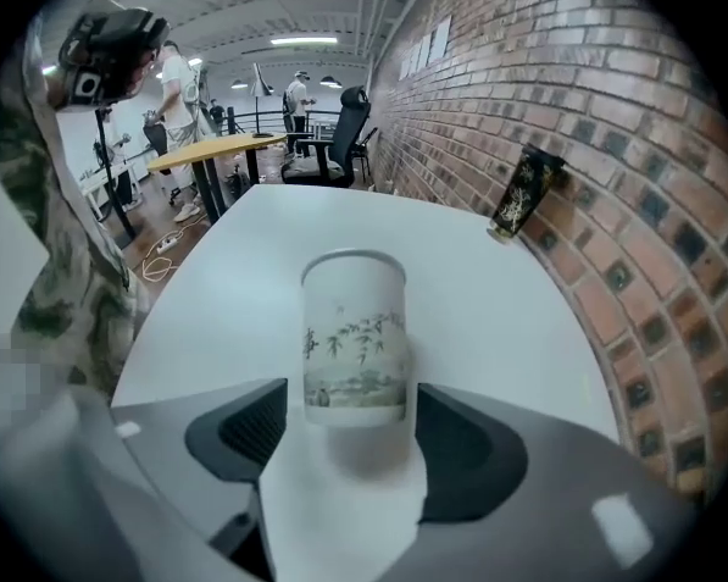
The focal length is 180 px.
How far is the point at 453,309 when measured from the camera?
0.194m

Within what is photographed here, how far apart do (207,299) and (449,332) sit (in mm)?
245

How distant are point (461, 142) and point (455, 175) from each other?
0.455 feet

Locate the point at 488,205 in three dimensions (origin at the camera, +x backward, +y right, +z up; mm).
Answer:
(-475, 379, 258)

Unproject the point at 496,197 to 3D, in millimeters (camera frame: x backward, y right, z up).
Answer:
(-439, 387, 271)

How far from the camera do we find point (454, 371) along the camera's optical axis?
14.8 centimetres

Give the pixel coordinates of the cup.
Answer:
(354, 336)

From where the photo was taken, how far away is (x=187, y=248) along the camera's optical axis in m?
1.195

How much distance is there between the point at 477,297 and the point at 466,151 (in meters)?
0.674

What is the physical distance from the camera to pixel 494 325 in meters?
0.190

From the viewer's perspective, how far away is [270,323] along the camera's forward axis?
0.148 meters

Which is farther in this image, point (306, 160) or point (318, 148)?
point (306, 160)

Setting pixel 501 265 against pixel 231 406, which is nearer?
pixel 231 406

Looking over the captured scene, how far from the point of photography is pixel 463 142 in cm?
55.2

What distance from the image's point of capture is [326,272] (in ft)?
0.340

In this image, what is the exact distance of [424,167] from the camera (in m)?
0.899

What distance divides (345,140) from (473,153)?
107.3 centimetres

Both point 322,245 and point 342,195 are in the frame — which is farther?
point 342,195
